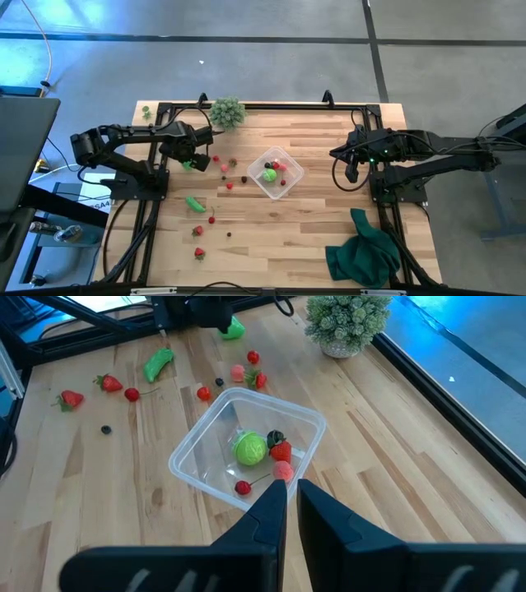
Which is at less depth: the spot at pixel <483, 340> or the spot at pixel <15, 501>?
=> spot at pixel <15, 501>
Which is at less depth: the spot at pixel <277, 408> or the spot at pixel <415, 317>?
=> spot at pixel <277, 408>
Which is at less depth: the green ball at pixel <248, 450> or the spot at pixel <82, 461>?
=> green ball at pixel <248, 450>
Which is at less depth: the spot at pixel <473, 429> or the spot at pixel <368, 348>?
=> spot at pixel <473, 429>
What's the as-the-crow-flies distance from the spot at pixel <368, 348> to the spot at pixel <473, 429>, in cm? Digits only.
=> 25.8
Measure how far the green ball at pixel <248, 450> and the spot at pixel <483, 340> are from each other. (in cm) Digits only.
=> 222.0
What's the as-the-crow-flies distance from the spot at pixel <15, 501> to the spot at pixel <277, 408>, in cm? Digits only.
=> 43.5
